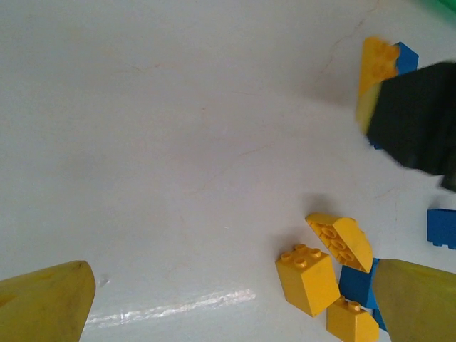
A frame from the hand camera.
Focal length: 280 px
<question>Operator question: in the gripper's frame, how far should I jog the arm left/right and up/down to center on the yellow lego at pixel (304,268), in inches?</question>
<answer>right 2.2 inches, down 3.3 inches</answer>
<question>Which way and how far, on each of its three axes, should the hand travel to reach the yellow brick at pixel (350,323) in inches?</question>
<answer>right 4.0 inches, down 5.9 inches, forward 3.5 inches</answer>
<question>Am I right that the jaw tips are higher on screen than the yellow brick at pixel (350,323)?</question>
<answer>yes</answer>
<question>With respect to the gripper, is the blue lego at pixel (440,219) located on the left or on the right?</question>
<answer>right</answer>
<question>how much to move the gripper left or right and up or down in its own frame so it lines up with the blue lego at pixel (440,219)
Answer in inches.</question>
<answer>right 9.7 inches, down 4.8 inches</answer>
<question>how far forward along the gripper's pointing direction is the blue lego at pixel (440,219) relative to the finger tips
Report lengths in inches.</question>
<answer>8.0 inches</answer>
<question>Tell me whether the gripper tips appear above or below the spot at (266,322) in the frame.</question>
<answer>above</answer>
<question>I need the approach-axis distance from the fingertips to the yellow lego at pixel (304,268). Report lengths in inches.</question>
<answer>3.4 inches</answer>
